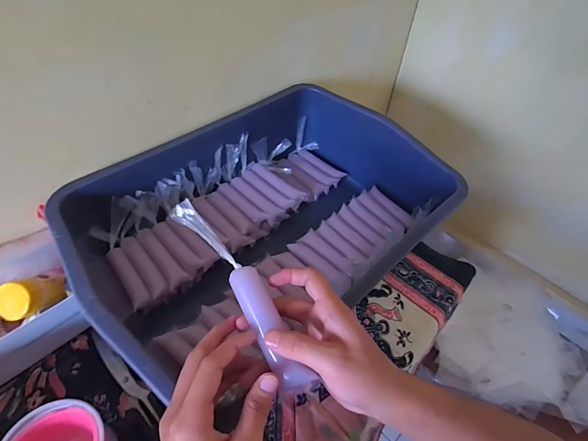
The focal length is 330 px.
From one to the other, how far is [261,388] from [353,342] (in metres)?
0.077

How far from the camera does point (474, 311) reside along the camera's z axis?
827 millimetres

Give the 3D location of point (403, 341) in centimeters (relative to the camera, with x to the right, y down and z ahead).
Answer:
(15.6, 17.3, 47.1)

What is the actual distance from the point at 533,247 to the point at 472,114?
0.420 meters

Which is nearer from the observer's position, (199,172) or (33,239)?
(33,239)

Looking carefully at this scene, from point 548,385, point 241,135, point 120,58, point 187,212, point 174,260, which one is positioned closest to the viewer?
point 187,212

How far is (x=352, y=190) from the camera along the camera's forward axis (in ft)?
2.023

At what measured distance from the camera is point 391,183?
0.592 m

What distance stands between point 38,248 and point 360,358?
0.426 metres

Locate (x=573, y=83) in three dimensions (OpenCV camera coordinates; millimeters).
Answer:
(543, -265, 629)

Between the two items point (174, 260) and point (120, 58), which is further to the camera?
point (174, 260)

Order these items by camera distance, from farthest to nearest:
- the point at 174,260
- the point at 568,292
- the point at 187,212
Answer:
the point at 568,292 → the point at 174,260 → the point at 187,212

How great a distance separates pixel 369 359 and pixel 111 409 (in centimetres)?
34.0

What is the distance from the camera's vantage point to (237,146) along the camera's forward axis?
0.570 meters

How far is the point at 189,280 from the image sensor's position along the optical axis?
48.3 centimetres

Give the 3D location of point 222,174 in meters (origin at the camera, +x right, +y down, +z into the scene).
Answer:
(-0.122, -0.079, 0.577)

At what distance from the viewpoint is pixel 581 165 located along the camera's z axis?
678mm

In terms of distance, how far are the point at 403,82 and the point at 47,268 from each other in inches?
35.20

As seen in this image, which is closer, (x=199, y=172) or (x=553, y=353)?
(x=199, y=172)

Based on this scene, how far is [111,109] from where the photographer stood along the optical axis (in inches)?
17.01

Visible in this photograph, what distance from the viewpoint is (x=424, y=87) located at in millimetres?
876

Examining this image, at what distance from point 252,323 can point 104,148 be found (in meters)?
0.331

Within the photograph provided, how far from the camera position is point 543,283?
2.941 ft
